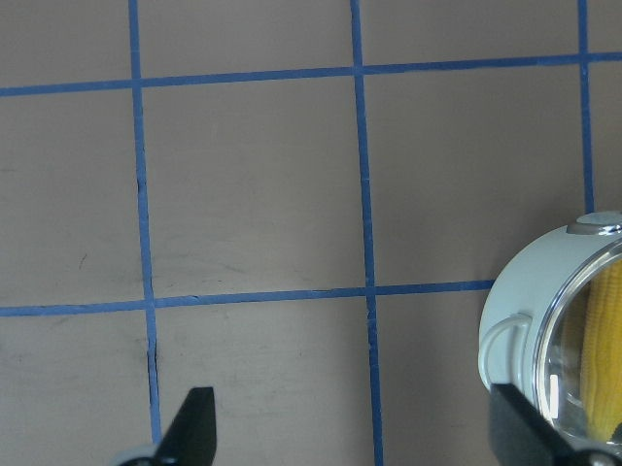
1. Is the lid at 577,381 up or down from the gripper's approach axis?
down
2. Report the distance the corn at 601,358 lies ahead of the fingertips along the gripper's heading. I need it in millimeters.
241
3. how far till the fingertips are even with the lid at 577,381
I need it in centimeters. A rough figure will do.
26
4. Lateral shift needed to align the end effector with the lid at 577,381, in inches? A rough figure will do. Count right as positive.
+10
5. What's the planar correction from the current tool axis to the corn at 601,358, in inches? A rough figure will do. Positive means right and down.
+10, +3
